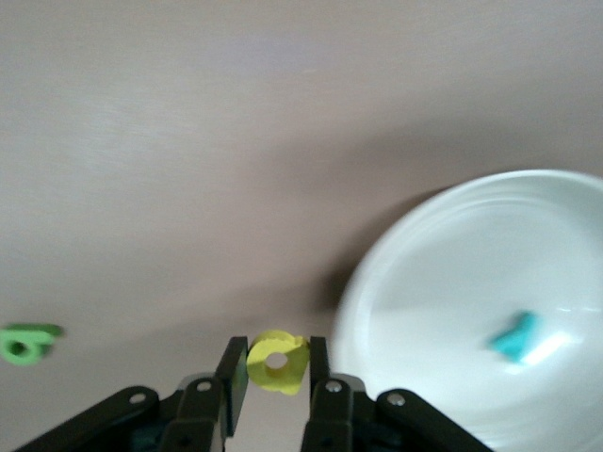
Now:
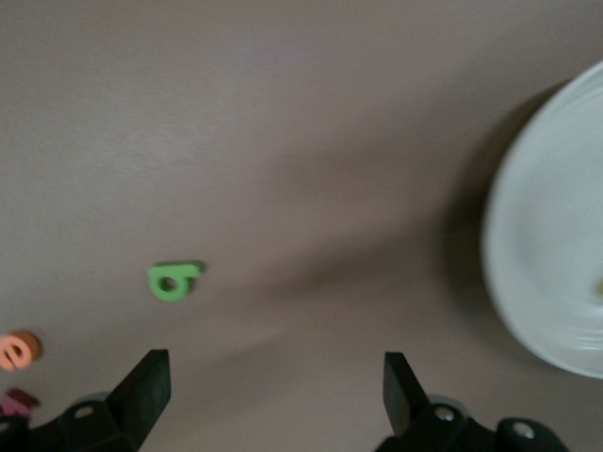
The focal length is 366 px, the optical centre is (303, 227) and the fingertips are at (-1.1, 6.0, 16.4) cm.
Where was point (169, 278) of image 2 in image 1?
[20, 343]
